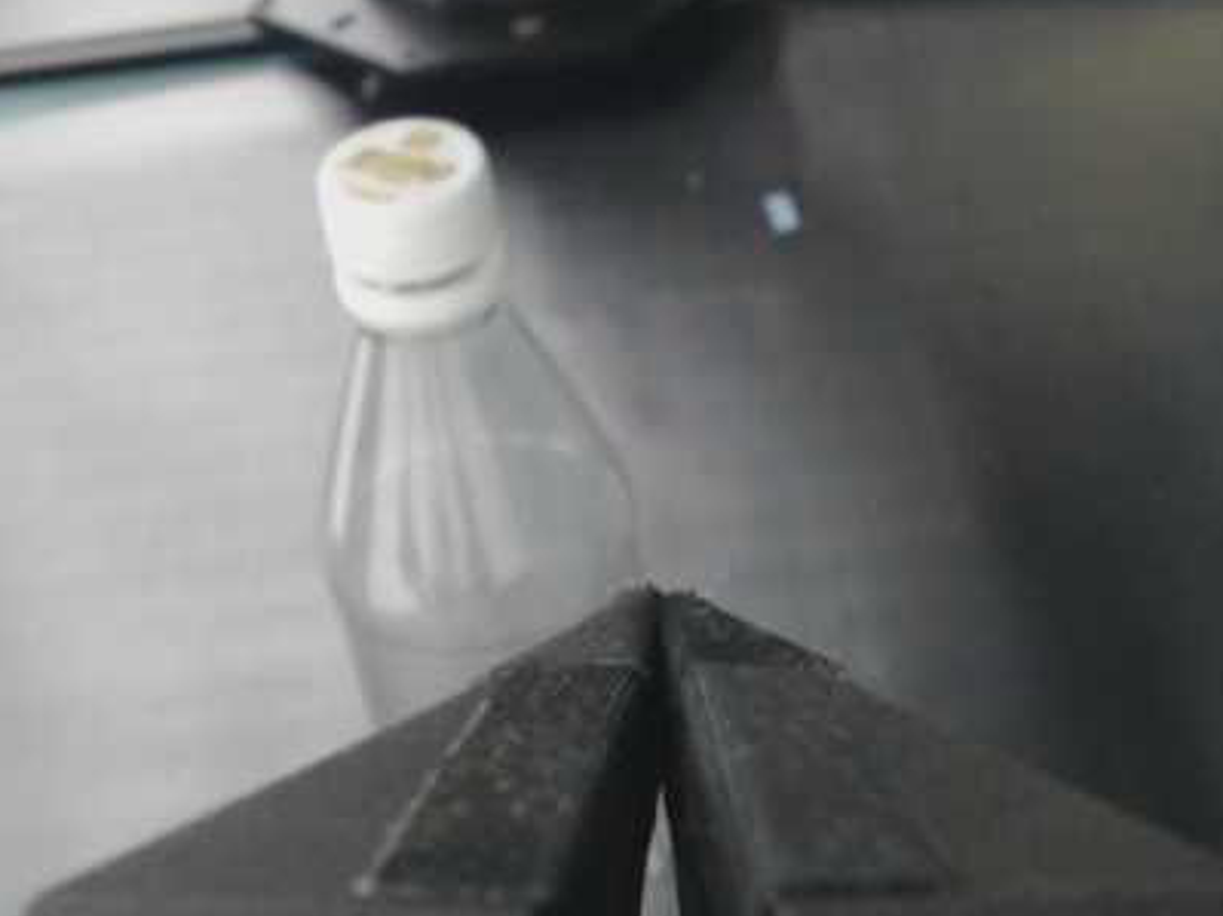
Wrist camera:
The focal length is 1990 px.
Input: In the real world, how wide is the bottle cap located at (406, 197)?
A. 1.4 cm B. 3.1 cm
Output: B
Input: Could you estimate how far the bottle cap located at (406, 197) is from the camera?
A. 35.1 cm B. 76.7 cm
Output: A
